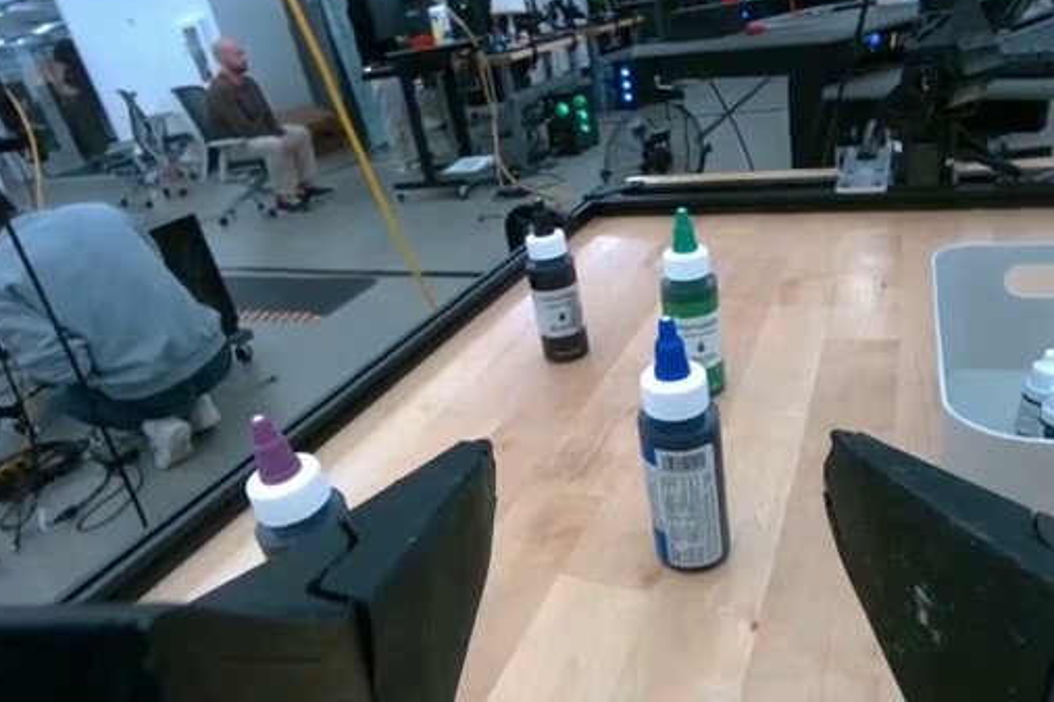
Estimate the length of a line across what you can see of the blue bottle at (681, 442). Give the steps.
Actual size ≈ 3.5 cm
Edge pixels: (639, 448), (722, 438)
Apparent size = √((722 − 639)² + (448 − 438)²) = 84 px
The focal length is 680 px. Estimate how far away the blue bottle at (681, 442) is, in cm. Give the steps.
Depth = focal length × actual size ÷ apparent size = 680 × 3.5 ÷ 84 = 28.3 cm
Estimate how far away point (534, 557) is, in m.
0.330
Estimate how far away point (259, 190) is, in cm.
463.0
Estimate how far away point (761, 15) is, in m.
1.202
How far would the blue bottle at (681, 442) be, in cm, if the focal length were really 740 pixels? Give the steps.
Depth = focal length × actual size ÷ apparent size = 740 × 3.5 ÷ 84 = 30.8 cm
